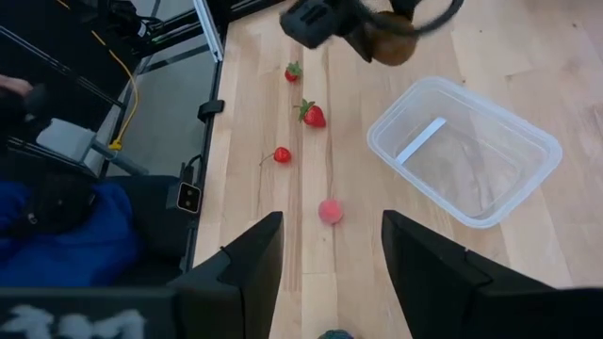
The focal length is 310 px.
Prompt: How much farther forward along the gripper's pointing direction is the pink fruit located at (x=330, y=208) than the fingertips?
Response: 257 mm along the approach axis.

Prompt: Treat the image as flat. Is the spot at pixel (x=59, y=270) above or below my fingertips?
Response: In the image, the spot at pixel (x=59, y=270) is below the fingertips.

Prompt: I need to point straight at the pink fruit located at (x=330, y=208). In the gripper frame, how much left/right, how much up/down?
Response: It's 25 mm right and 127 mm down.

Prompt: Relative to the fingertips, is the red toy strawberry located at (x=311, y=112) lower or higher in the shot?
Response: In the shot, the red toy strawberry located at (x=311, y=112) appears higher than the fingertips.

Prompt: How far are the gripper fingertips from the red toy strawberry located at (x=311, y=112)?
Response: 363 mm in a straight line.

